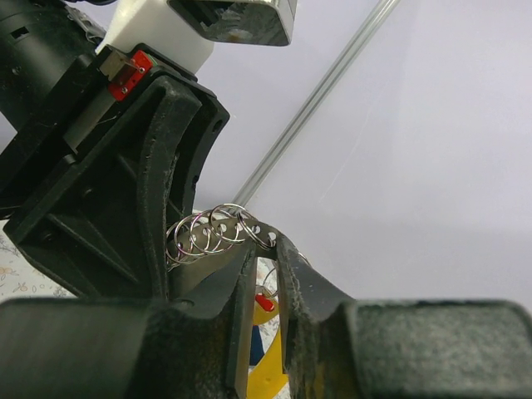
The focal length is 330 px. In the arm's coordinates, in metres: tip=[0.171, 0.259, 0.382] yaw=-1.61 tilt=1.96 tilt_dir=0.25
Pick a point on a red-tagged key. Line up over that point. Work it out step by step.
Red-tagged key: pixel (263, 301)
Going straight down, the gripper lands at: (267, 243)
Offset right in the image ≈ 0.015 m
Offset up in the image ≈ -0.002 m
Image right, in the arm's axes = (cos(yaw), sin(yaw)) = (cos(-1.61), sin(-1.61)) = (-0.039, -0.999)
Image up, in the arm's axes = (-sin(yaw), cos(yaw)) = (0.999, -0.039)
Move = offset right × image right + offset up × image up = 0.015 × (-0.039, -0.999) + (-0.002) × (0.999, -0.039) = (-0.003, -0.015) m
New position = tip + move = (0.171, 0.259) + (-0.003, -0.015) = (0.168, 0.244) m
Length of the move = √((-0.003)² + (-0.015)²) = 0.015 m
Already lined up (within 0.02 m)? 0.015 < 0.02, so yes
